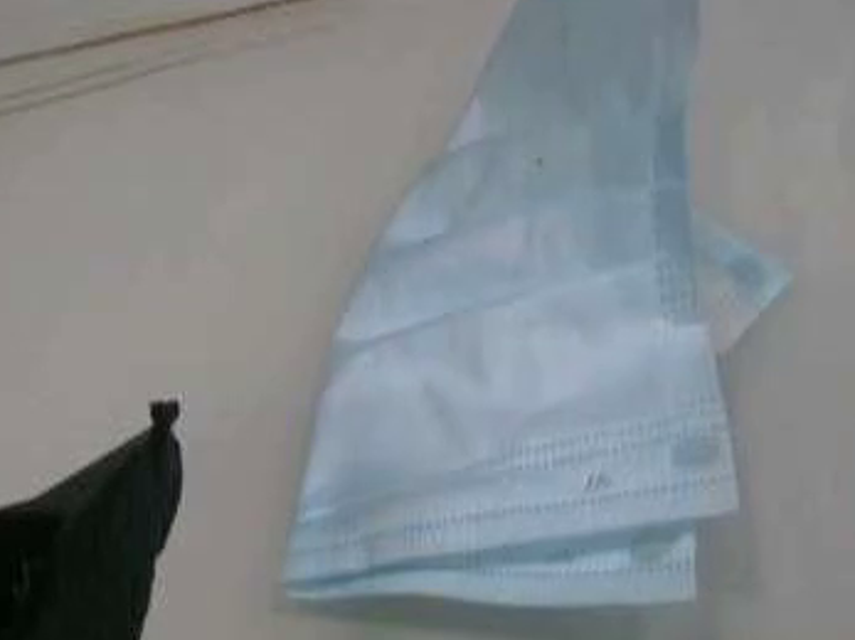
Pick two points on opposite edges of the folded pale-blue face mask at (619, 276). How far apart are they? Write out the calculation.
Physical size: about 9.2 cm
Endpoints: (387, 224), (764, 309)
Apparent size = sqrt((764 - 387)^2 + (309 - 224)^2) = 386 px
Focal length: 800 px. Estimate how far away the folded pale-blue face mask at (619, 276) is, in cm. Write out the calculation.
Depth = focal length * physical size / apparent size = 800 * 9.2 / 386 = 19.1 cm
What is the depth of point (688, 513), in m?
0.155
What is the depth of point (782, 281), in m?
0.185
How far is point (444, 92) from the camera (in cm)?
24.2
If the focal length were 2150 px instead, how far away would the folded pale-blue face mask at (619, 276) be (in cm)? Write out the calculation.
Depth = focal length * physical size / apparent size = 2150 * 9.2 / 386 = 51.2 cm
